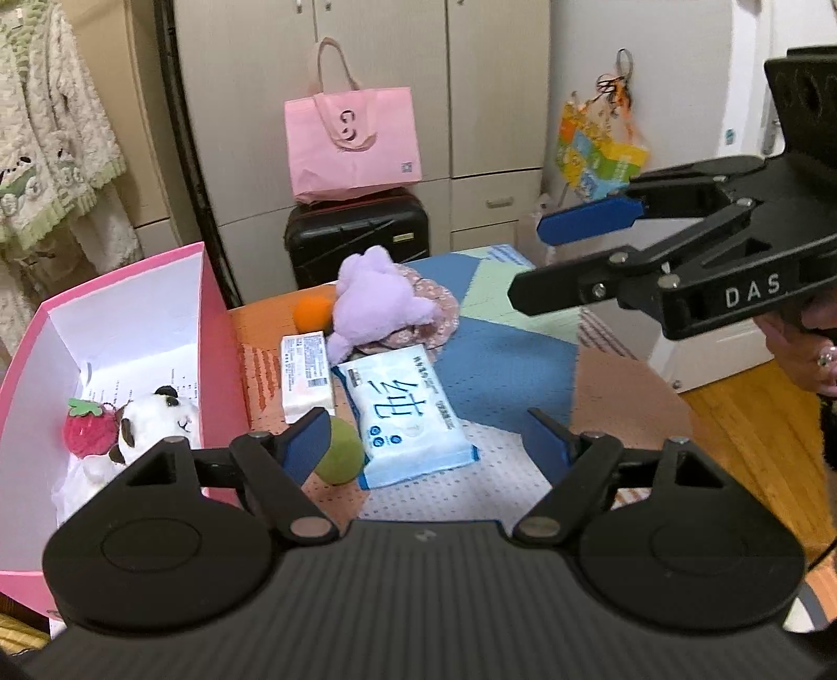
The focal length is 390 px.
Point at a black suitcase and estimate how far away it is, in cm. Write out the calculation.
Location: (356, 236)
Edge pixels: (285, 249), (426, 212)
Apparent size = sqrt((426 - 285)**2 + (249 - 212)**2) = 146 px
True size ~ 34.7 cm
Depth = focal length * true size / apparent size = 390 * 34.7 / 146 = 92.7 cm
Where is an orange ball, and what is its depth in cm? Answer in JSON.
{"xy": [313, 312], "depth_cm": 34.9}
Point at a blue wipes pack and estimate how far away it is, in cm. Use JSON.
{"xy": [406, 414], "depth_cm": 27.7}
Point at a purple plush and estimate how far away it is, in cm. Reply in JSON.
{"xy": [374, 298], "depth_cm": 32.9}
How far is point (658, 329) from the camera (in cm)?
85.6
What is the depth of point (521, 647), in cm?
3.4
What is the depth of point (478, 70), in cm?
92.5
